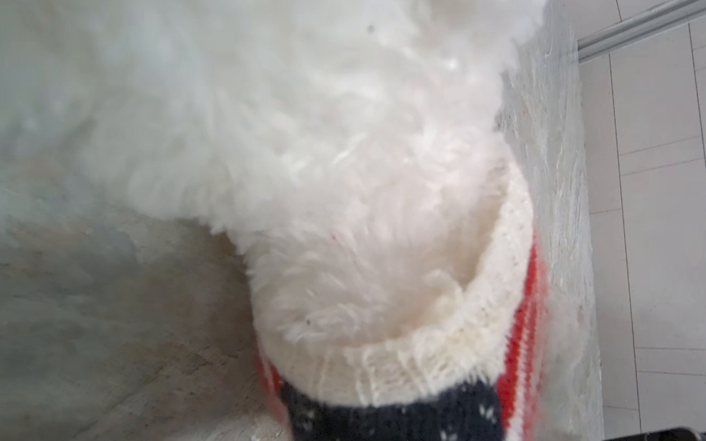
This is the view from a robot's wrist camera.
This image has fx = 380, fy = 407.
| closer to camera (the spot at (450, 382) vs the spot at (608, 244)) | the spot at (450, 382) |
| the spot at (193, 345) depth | 123 millimeters |
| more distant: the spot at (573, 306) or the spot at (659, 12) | the spot at (659, 12) |
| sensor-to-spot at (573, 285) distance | 512 millimeters |
